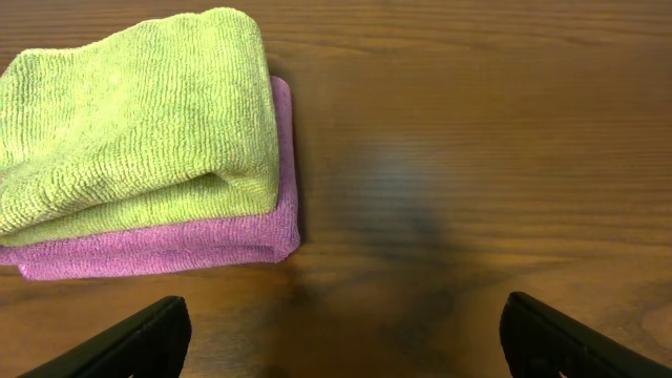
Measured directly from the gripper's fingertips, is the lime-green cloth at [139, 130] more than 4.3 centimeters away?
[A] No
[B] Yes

[B]

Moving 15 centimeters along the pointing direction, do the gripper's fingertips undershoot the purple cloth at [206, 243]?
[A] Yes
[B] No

[B]

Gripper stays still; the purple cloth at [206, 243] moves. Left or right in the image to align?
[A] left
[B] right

[B]

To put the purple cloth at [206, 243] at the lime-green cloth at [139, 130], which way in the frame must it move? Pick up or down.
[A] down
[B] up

[B]

